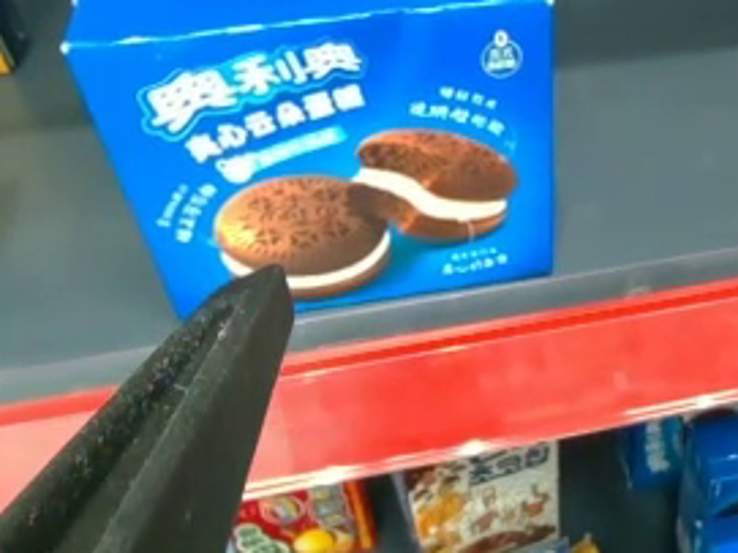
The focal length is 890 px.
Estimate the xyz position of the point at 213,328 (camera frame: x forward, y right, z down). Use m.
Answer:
(0.116, -0.018, 0.007)

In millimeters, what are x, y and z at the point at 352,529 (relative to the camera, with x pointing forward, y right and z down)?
(653, -10, 185)

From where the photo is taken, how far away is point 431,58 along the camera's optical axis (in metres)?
0.220

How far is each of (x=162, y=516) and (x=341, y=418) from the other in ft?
0.581

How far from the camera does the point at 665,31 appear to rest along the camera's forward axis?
14.56 inches

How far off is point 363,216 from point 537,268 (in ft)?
0.181

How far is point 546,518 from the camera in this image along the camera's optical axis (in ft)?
2.055

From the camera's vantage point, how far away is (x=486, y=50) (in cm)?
21.8

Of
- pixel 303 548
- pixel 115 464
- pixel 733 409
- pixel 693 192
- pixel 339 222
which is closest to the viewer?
pixel 115 464

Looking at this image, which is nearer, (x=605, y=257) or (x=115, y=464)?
(x=115, y=464)

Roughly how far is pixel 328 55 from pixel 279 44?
0.036 feet

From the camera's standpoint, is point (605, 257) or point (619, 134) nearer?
point (605, 257)

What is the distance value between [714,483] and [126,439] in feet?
1.645

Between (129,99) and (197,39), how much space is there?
2.2 cm

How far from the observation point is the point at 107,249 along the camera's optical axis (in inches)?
12.18

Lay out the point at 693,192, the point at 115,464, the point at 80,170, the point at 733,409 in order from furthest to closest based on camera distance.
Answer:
the point at 733,409 → the point at 80,170 → the point at 693,192 → the point at 115,464

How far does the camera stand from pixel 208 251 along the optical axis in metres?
0.256

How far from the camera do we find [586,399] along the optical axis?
0.269m

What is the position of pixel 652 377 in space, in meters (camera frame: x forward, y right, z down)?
(0.268, 0.089, 0.031)

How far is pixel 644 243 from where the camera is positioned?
0.274 meters

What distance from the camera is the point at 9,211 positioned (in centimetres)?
33.0

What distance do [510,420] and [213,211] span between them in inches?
4.11

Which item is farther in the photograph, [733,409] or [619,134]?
[733,409]
